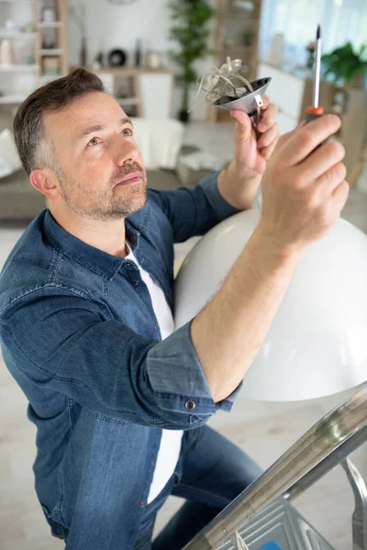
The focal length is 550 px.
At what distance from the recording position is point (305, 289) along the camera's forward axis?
0.81 meters

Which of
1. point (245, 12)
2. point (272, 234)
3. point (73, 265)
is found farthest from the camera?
point (245, 12)

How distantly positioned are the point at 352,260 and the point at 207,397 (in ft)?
1.05

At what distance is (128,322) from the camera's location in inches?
42.2

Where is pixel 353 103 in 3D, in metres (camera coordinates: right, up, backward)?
(1.56, 1.58, -5.09)

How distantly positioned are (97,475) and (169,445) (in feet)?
0.75

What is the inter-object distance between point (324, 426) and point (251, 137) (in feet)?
1.86

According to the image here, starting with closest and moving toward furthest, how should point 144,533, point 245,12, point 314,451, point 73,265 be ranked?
point 314,451 < point 73,265 < point 144,533 < point 245,12

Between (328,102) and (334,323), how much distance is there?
17.2 feet

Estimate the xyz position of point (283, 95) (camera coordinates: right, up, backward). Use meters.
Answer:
(1.16, 2.07, -6.41)

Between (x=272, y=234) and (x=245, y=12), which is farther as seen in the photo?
(x=245, y=12)

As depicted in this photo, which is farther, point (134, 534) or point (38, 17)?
point (38, 17)

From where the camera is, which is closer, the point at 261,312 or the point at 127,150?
the point at 261,312

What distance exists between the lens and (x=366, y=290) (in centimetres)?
85

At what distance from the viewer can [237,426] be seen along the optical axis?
8.43 ft

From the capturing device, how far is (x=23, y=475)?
228cm

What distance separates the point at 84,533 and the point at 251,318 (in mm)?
718

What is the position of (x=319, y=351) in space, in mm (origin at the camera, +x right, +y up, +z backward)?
(200, -112, -813)

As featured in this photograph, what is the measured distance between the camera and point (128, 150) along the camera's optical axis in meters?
1.07

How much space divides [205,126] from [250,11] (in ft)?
5.38

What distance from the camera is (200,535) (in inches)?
42.5

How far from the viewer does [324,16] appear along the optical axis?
20.9 ft

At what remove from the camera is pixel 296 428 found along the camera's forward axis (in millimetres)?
2578
